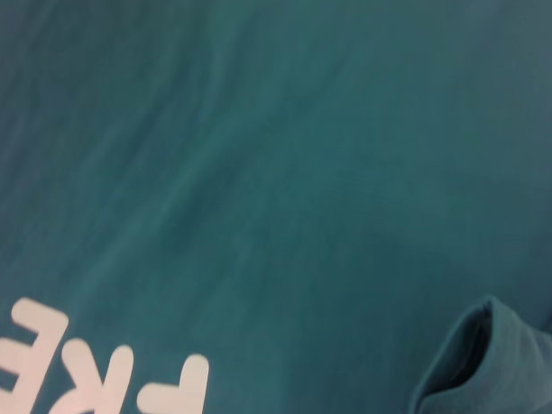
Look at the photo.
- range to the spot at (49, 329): 261 mm
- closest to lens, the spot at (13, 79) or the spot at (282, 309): The spot at (282, 309)
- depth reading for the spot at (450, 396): 237 mm
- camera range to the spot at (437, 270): 264 mm
